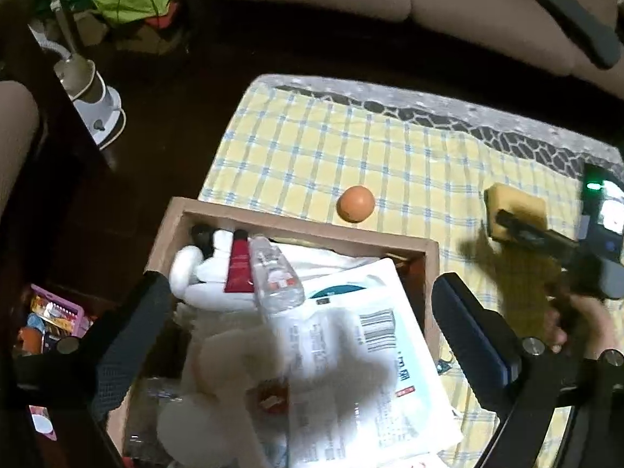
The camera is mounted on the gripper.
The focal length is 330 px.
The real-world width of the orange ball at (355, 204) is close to 4.1 cm.
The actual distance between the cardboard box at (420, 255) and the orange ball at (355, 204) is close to 10.3 cm.
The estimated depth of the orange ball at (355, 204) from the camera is 34.8 cm.
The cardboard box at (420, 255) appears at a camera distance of 26.2 cm.
